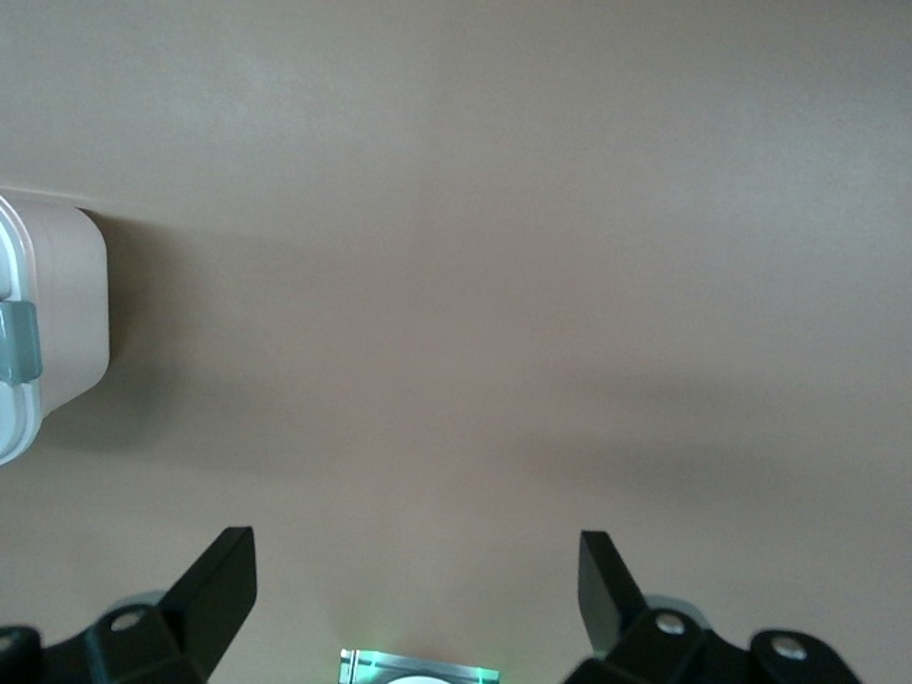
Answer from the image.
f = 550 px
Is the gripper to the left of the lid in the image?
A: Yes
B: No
B
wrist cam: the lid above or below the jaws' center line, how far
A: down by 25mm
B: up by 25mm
B
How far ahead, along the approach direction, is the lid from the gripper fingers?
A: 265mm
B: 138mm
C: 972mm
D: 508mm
A
